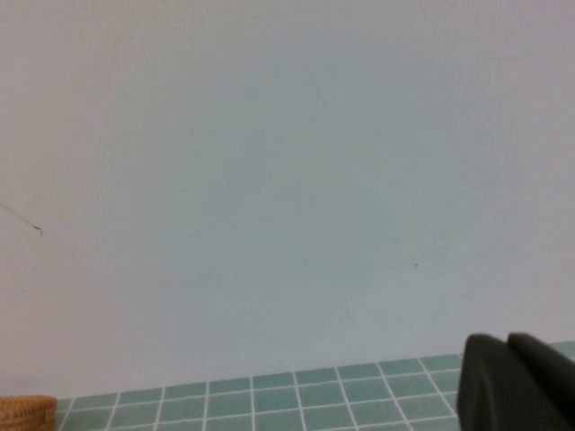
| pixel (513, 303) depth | 52.9 cm |
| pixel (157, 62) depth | 46.1 cm |
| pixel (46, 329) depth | 52.7 cm |
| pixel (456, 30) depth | 46.0 cm |
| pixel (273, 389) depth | 51.3 cm |
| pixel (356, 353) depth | 53.7 cm |
